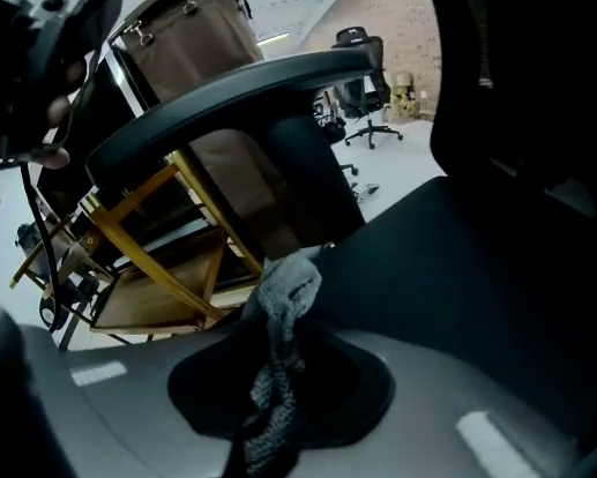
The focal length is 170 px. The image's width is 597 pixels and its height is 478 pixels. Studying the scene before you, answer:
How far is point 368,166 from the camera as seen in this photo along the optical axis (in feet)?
4.885

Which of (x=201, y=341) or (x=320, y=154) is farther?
(x=320, y=154)

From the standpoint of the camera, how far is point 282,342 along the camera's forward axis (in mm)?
97

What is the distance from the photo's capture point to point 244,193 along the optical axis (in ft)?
1.590

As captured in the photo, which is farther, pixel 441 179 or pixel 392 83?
pixel 392 83

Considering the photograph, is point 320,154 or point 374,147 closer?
point 320,154

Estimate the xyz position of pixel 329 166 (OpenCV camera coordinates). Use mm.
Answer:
(33, -75, 172)

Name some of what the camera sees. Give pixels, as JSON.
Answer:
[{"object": "cloth", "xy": [286, 292]}]

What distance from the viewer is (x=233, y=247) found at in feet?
1.645

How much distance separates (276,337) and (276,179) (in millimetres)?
474

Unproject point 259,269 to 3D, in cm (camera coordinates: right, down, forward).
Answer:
(-12.9, 10.2, 56.3)

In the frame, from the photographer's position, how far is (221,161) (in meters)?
0.408

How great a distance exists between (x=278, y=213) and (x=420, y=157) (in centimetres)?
161.5

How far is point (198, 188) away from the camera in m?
0.364

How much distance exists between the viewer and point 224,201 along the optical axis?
0.462 metres

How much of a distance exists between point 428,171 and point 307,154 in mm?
1581

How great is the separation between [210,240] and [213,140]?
0.899ft

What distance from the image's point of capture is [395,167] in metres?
1.370
